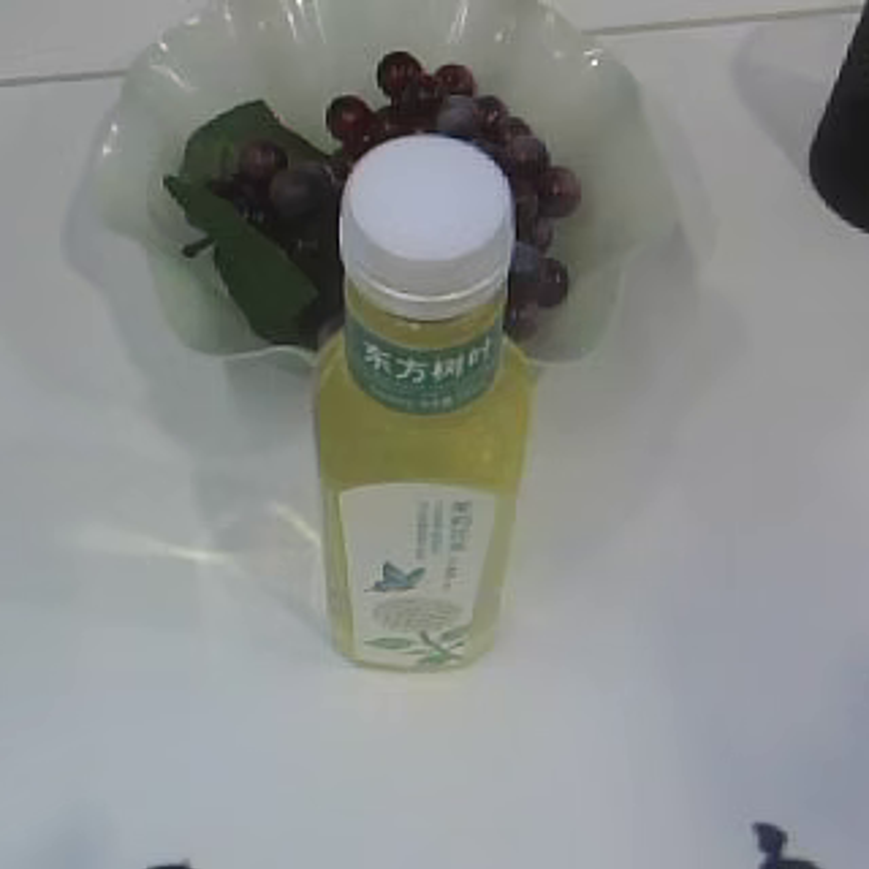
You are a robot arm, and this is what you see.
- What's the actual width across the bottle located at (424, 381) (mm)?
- Approximately 58 millimetres.
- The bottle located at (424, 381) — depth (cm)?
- Approximately 33.4 centimetres.
